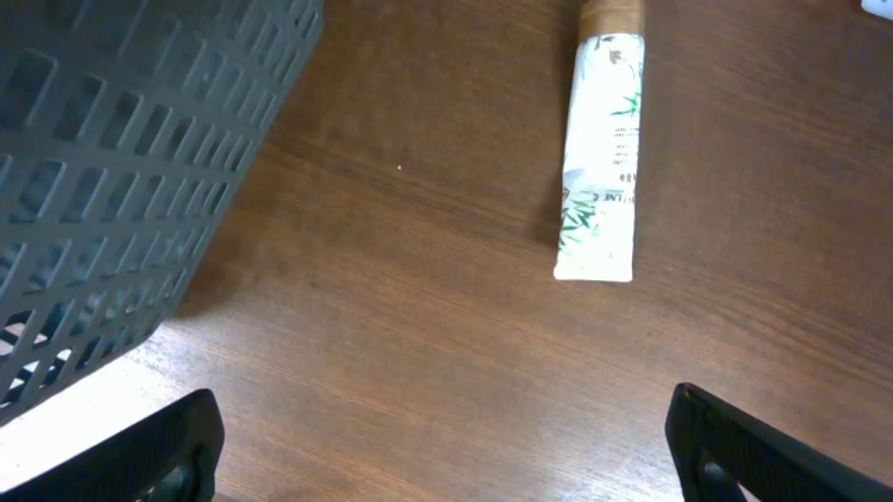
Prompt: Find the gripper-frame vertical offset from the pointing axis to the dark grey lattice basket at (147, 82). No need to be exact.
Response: For the arm to point straight at the dark grey lattice basket at (147, 82), its up/down shift in gripper coordinates is 5 centimetres up.

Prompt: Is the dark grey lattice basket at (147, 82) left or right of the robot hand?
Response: For the dark grey lattice basket at (147, 82), it's left.

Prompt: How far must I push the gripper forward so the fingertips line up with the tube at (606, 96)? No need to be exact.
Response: Something like 28 centimetres.

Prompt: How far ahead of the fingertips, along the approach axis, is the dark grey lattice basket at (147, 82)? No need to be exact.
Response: Around 14 centimetres to go.

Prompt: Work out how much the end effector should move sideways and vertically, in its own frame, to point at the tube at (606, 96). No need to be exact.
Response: The sideways and vertical offset from the gripper's axis to the tube at (606, 96) is 12 centimetres right and 3 centimetres up.

